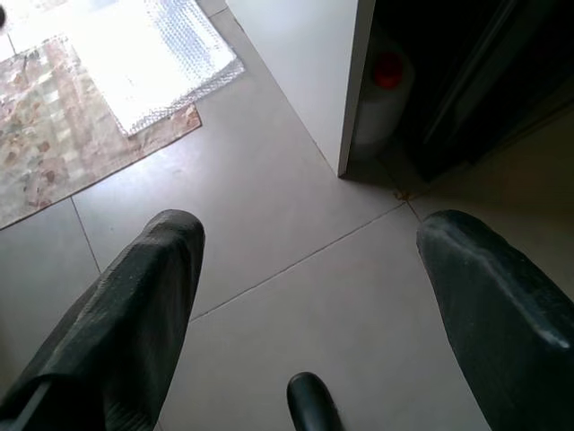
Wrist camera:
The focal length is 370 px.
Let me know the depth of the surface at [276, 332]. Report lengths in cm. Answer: 65.5
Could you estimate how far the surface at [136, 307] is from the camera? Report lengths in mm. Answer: 61
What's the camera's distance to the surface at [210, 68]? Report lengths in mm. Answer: 787
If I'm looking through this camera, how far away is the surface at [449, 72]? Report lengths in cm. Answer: 47.7
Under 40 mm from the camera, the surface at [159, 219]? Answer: no
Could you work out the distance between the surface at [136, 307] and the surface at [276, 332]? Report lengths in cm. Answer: 62.5
